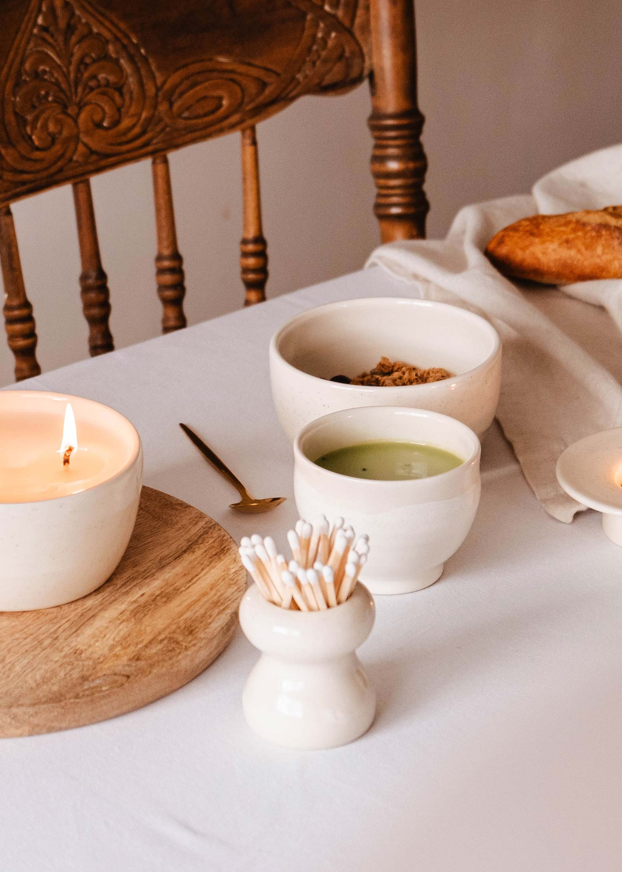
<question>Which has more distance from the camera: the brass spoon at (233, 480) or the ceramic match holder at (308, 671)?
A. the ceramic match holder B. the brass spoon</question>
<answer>B.</answer>
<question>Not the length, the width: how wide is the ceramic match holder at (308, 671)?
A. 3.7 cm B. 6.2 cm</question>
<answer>B.</answer>
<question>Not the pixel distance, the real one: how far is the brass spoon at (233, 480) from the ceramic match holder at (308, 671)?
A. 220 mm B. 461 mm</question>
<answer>A.</answer>
